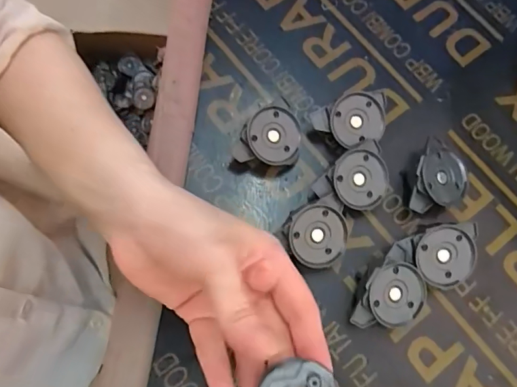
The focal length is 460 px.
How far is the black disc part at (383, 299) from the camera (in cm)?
30.9
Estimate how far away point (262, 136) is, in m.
0.33
